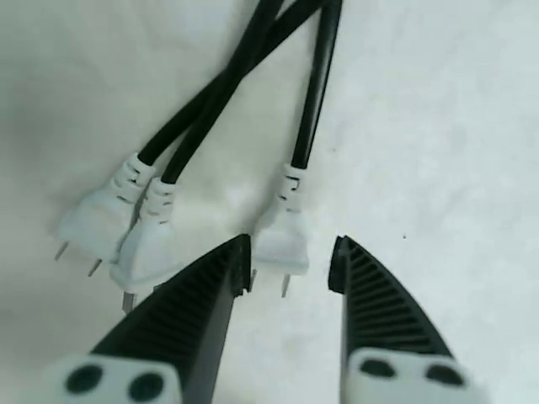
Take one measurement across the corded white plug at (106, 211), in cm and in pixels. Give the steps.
True size: about 1.8 cm
Edges: (81, 201), (132, 223)
Size in the image = sqrt((132 - 81)^2 + (223 - 201)^2) = 56 px
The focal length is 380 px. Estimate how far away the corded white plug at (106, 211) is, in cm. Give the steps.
Distance = focal length * true size / size in the image = 380 * 1.8 / 56 = 12.2 cm
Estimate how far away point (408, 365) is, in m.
0.08
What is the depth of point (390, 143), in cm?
12.0
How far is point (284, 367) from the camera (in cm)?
18.2
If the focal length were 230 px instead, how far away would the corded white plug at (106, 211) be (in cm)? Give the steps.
Distance = focal length * true size / size in the image = 230 * 1.8 / 56 = 7.4 cm
